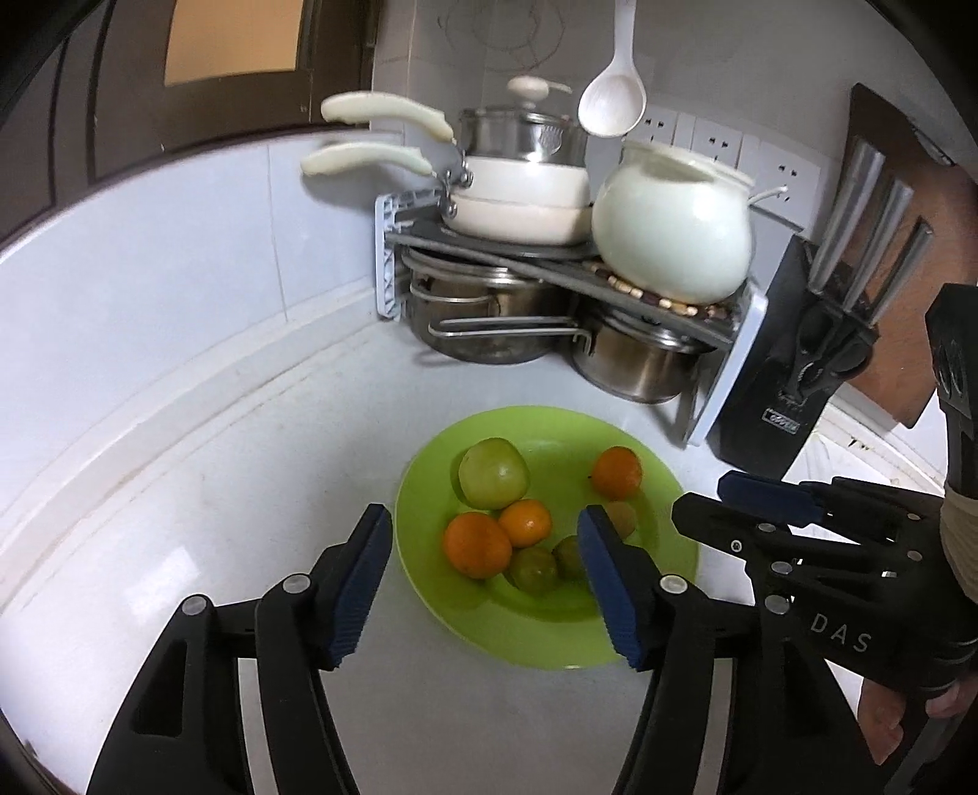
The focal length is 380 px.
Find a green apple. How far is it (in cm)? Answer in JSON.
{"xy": [493, 473], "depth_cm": 24.3}
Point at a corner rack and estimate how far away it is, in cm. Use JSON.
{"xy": [549, 256], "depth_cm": 32.5}
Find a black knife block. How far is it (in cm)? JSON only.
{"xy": [789, 360], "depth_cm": 24.9}
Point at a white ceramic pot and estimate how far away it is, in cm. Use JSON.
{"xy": [672, 227], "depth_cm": 23.5}
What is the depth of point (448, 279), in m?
0.344
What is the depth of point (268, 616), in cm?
6.2
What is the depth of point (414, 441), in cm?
31.9
